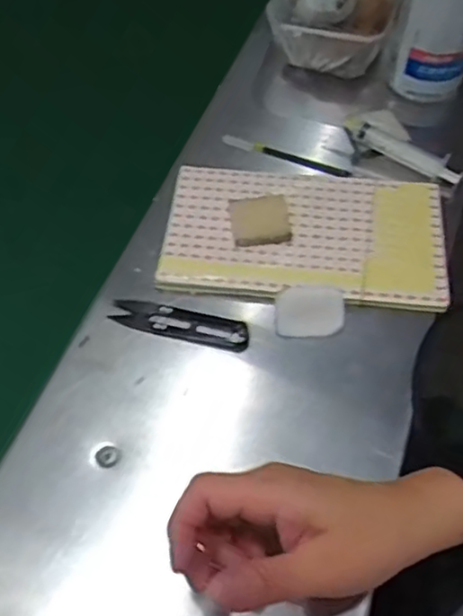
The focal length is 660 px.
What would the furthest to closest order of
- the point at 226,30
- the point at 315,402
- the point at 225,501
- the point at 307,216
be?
the point at 226,30
the point at 307,216
the point at 315,402
the point at 225,501

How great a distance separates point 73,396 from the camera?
0.453 meters

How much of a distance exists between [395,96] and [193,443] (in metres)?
0.399

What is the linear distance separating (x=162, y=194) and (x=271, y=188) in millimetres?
94

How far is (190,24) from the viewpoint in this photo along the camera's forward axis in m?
1.184

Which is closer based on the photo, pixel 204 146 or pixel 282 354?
pixel 282 354

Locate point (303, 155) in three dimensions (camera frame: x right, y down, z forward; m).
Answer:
(0.062, -0.133, 0.579)

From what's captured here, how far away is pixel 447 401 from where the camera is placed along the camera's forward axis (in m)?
0.617

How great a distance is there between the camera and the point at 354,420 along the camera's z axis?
1.442ft

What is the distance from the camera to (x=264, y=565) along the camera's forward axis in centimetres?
30.3

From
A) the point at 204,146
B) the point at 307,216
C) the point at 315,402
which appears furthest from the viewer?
the point at 204,146

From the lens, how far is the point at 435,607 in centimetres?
38.5

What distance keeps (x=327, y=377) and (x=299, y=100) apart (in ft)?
1.105

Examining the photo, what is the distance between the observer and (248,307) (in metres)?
0.482

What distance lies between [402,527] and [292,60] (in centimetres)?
46.3

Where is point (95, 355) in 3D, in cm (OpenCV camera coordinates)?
(-9.6, 3.3, 46.8)

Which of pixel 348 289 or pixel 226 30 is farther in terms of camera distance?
pixel 226 30

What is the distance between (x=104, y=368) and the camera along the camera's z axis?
463mm

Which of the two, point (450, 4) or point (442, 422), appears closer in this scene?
point (450, 4)

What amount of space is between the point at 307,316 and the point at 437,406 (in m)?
0.216

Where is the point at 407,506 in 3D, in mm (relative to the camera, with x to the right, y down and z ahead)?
(89, 101, 342)

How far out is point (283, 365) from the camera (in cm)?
45.8

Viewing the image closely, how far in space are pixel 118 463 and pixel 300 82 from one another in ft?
1.390
